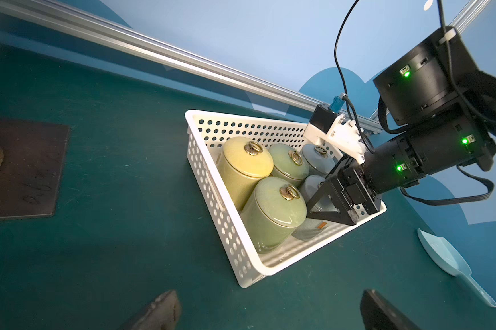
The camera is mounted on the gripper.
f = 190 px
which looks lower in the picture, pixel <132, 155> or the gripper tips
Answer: the gripper tips
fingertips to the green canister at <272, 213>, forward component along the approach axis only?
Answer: 0.130 m
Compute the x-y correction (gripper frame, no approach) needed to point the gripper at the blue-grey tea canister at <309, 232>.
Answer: right by 0.065 m and down by 0.120 m
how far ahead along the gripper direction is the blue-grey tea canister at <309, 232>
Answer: 0.185 m
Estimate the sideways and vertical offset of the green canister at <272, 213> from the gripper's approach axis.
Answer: right by 0.003 m and down by 0.047 m
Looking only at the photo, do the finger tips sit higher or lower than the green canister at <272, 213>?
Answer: lower
